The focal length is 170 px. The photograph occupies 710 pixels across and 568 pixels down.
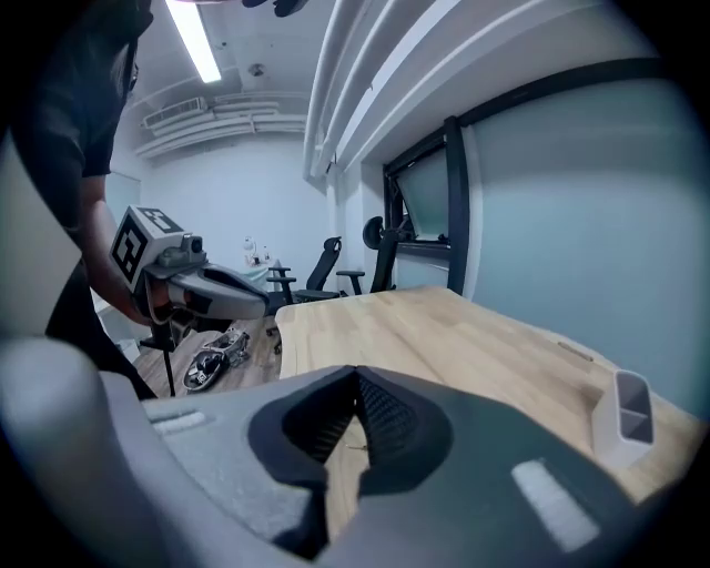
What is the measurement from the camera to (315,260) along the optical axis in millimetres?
2649

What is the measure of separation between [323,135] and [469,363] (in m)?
2.891

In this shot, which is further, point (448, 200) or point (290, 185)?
point (290, 185)

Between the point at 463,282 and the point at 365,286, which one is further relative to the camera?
the point at 365,286

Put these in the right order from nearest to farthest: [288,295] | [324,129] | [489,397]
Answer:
1. [489,397]
2. [288,295]
3. [324,129]

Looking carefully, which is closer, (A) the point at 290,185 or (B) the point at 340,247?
(B) the point at 340,247

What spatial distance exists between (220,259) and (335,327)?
2.697 metres

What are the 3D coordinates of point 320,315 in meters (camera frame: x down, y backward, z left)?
(0.117, -0.584, 0.129)

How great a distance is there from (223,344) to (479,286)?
226.5cm

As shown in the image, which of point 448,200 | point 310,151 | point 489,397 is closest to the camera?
point 489,397

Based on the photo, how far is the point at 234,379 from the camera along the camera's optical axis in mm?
1088

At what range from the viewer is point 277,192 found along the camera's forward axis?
2253 mm

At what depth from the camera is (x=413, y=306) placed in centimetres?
62.4

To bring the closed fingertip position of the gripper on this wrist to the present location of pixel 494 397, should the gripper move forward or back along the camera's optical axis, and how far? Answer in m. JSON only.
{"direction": "forward", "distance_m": 0.104}

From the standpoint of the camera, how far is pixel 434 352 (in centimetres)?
36.1

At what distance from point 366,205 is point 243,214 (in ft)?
6.194

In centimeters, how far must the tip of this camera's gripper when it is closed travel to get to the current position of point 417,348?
33.4

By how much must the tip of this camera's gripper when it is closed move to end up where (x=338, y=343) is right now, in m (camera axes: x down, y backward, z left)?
(0.105, -0.315, 0.038)

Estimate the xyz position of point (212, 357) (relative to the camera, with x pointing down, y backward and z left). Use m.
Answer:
(0.644, -1.102, 1.232)

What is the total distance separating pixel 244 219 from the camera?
7.151ft

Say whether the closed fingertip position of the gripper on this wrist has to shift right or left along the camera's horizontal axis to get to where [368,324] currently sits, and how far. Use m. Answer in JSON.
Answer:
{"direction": "right", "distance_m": 0.047}

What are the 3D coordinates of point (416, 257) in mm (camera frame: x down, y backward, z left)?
(-232, -1496, -562)

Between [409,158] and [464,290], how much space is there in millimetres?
1195

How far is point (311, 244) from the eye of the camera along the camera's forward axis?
2.576 m

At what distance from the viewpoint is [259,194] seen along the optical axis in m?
2.172

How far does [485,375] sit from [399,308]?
37.1 cm

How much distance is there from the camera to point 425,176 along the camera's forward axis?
4.163 ft
